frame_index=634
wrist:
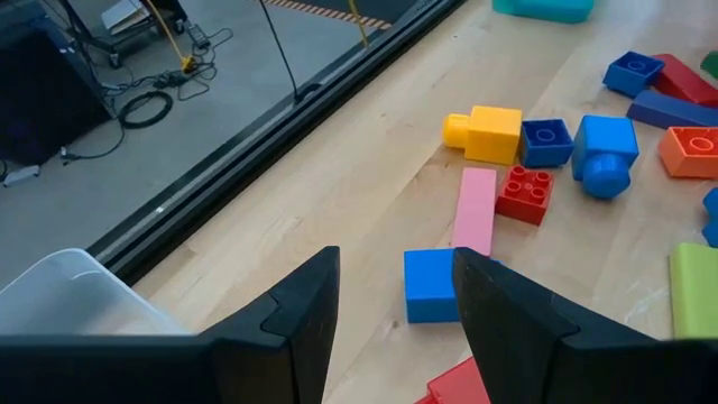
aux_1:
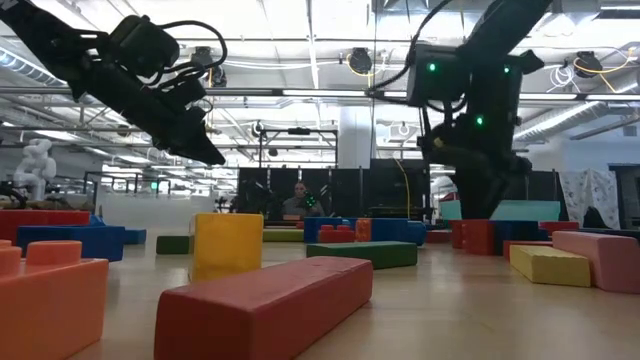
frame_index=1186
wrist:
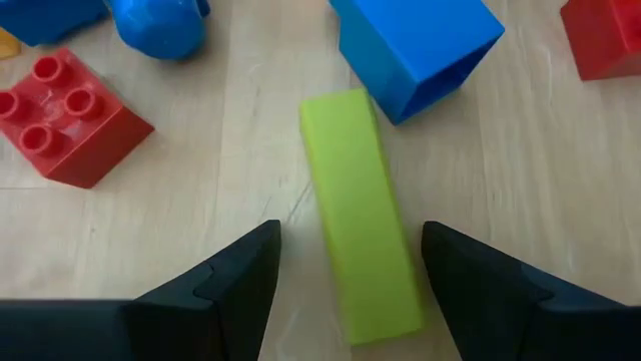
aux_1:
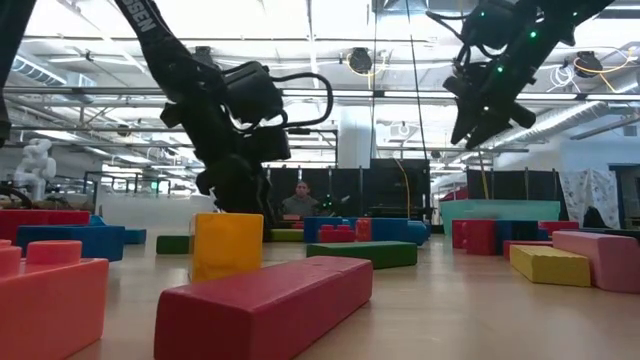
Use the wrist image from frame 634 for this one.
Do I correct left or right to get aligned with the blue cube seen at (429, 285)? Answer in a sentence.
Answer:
Relative to the end effector, the blue cube seen at (429, 285) falls on the right.
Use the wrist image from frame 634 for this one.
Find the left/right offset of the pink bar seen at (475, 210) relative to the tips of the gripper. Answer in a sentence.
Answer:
The lateral move that lines the hand up with the pink bar seen at (475, 210) is 6.5 cm right.
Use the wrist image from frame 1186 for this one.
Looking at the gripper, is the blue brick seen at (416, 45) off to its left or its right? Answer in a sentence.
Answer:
With the gripper as reference, the blue brick seen at (416, 45) sits to the right.
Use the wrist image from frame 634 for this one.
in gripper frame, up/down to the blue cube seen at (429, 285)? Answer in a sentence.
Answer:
In the end effector's frame, the blue cube seen at (429, 285)'s up/down displacement from the approach line is 5.1 cm down.
